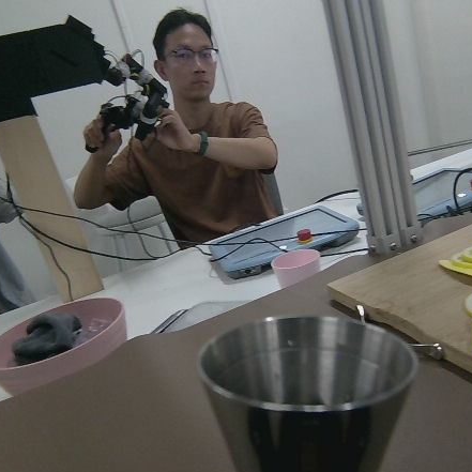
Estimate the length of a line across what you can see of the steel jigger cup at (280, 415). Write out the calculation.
True size ≈ 6.7 cm
Edge pixels: (215, 415), (398, 415)
Apparent size = 398 - 215 = 183 px
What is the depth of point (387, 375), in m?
0.20
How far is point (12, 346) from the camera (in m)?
0.67
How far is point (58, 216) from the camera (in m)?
1.06
